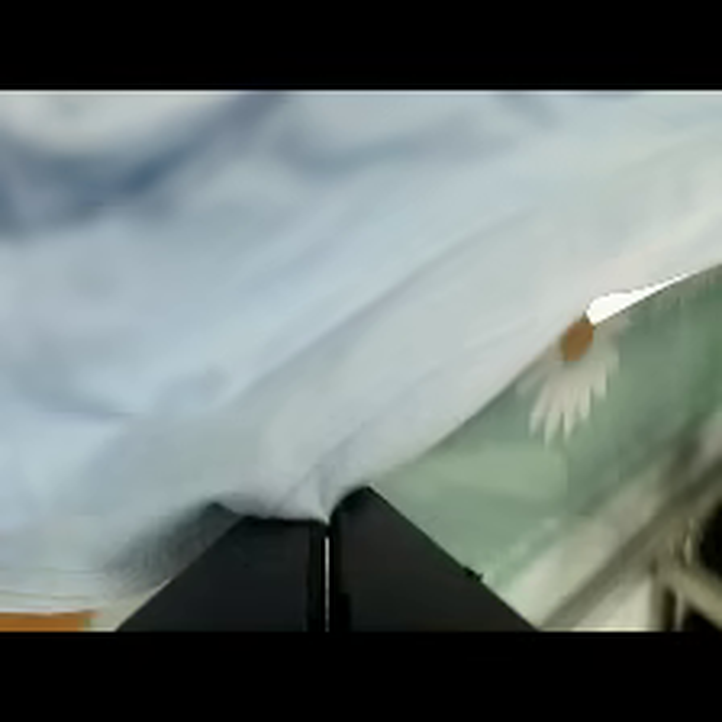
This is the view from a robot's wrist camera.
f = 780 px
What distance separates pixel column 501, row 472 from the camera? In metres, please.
0.418 m.

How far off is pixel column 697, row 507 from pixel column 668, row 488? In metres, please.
0.071 m.

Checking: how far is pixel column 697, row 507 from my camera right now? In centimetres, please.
63.5 cm.

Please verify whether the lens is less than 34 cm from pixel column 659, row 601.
No.

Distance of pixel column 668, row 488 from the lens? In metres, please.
0.585 m.

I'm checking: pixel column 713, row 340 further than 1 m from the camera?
No.

